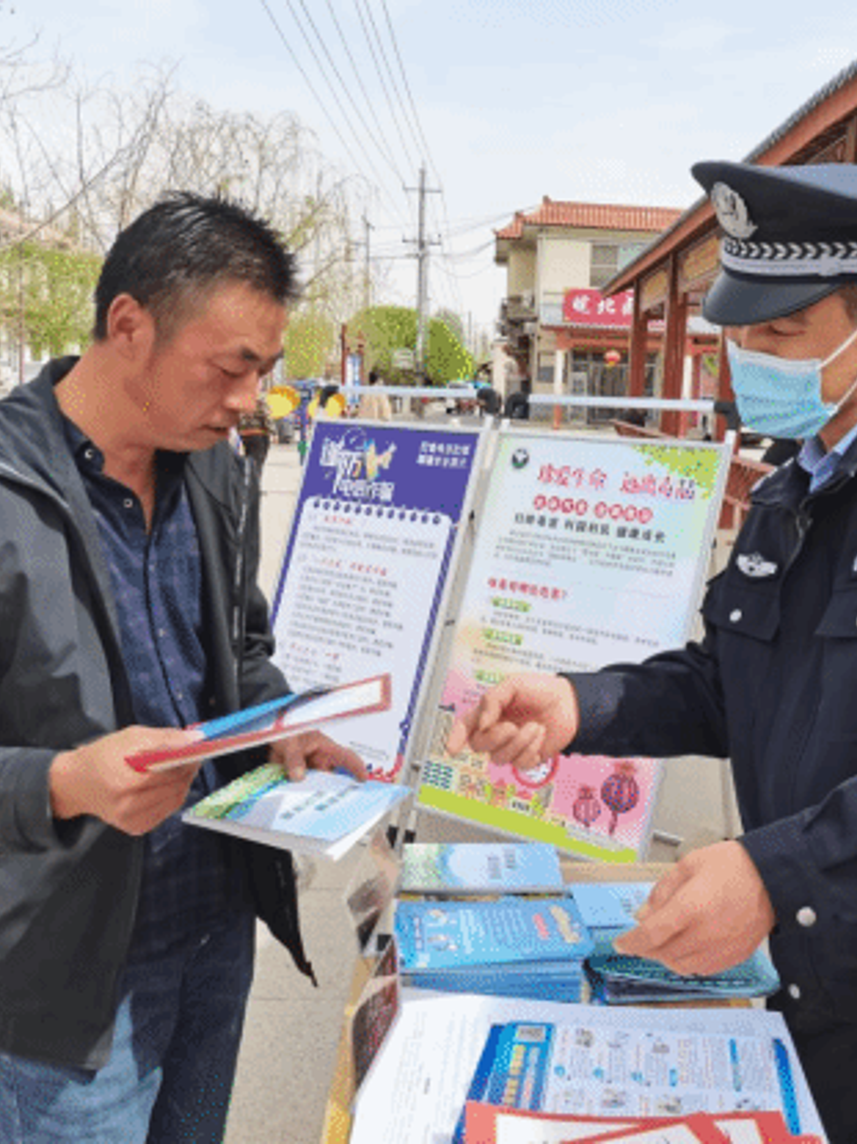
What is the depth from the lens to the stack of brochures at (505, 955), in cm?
150.7
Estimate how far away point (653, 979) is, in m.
1.50
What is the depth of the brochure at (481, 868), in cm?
185.1
